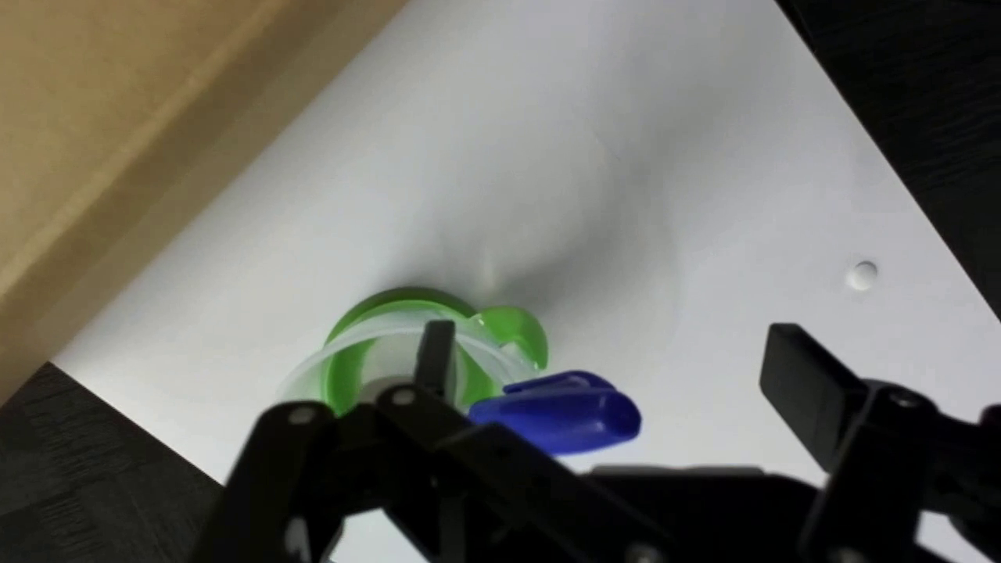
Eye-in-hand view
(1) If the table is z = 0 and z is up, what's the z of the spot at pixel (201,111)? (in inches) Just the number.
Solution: 3.2
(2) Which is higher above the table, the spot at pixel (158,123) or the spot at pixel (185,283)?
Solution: spot at pixel (158,123)
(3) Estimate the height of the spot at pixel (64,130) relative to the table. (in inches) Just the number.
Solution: 3.4
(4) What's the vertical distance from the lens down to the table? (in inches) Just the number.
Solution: 9.0
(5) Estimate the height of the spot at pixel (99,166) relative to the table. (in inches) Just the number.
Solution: 3.4
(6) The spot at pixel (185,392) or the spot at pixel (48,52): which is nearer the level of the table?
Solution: spot at pixel (185,392)
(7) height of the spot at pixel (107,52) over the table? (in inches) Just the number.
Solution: 3.4
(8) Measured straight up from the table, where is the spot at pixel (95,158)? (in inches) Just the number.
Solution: 3.4
